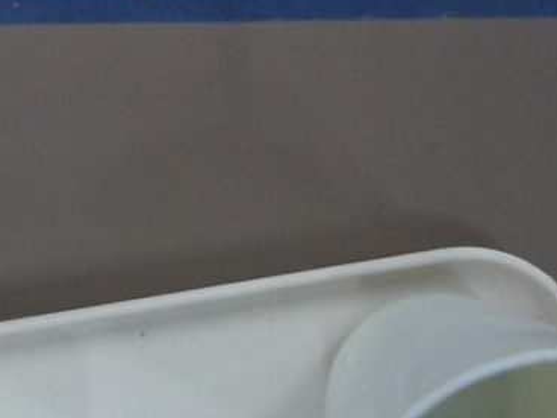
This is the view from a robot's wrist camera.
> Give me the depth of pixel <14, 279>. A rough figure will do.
About 19 centimetres
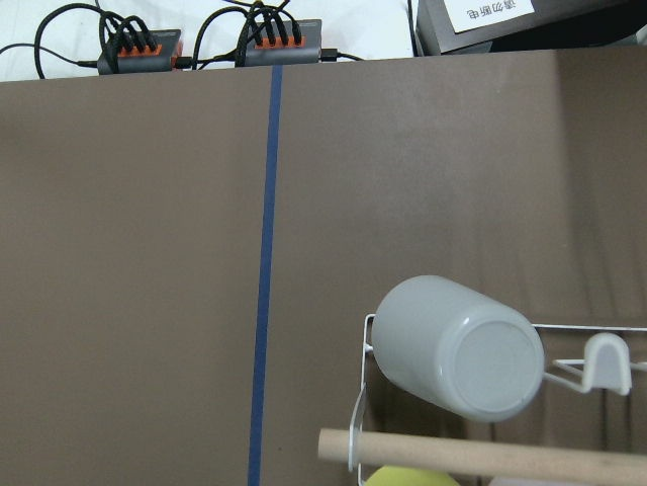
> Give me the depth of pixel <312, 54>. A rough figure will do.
About 52 centimetres
